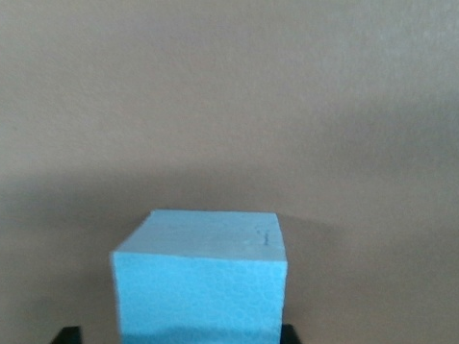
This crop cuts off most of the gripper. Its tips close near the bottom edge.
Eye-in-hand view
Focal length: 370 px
(1) How far left/right, up/down and in/out from the fingertips is the blue block at 201,306?
Options: right by 1.0 centimetres / down by 2.7 centimetres / back by 3.1 centimetres | right by 1.0 centimetres / up by 2.7 centimetres / back by 3.1 centimetres
Solution: right by 1.0 centimetres / up by 2.7 centimetres / back by 3.1 centimetres
